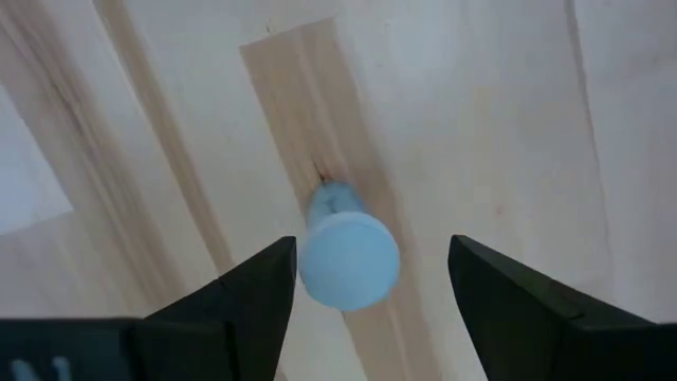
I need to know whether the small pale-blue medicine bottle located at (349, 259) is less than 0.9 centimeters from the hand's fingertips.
no
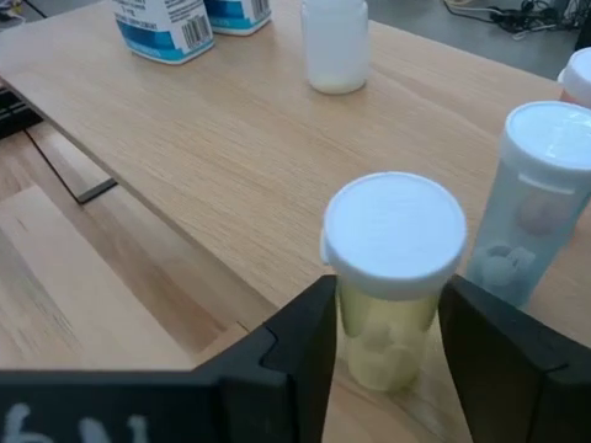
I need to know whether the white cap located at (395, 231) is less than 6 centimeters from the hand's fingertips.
yes
